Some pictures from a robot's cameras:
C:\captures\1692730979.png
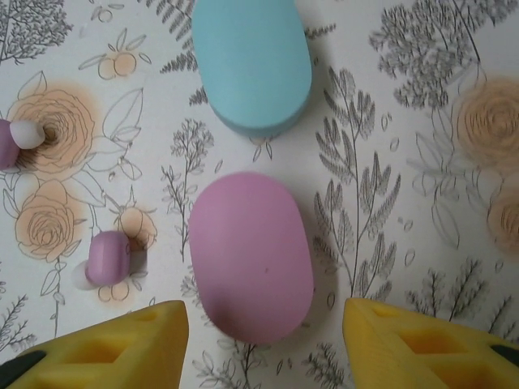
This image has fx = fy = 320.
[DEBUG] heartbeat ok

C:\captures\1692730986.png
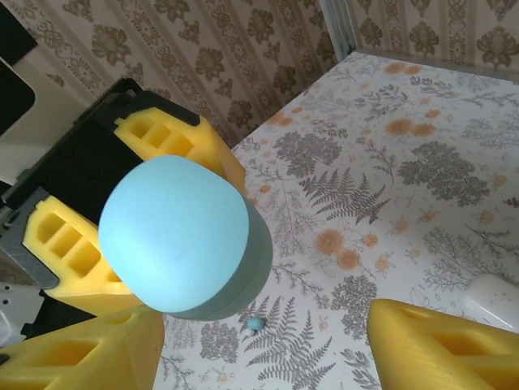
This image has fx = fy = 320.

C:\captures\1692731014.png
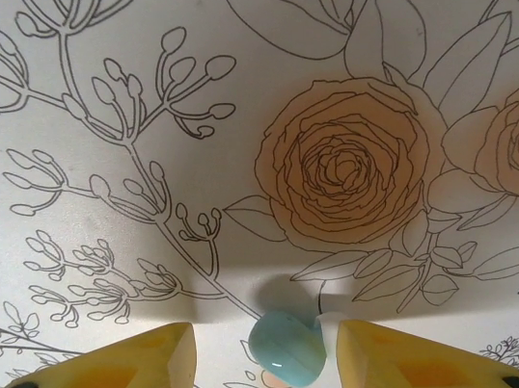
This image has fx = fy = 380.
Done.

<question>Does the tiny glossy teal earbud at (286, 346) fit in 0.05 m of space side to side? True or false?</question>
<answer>true</answer>
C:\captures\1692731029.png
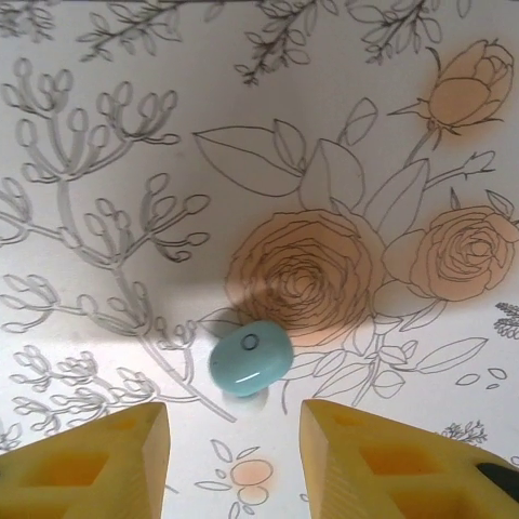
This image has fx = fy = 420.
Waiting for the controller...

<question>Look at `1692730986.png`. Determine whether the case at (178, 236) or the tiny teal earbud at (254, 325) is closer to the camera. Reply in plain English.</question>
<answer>Between the case at (178, 236) and the tiny teal earbud at (254, 325), the one closer to the camera is the case.</answer>
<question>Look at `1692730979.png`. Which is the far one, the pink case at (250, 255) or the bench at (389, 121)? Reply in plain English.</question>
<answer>Comparing how far the pink case at (250, 255) and the bench at (389, 121) are from the camera, the farther is the bench.</answer>
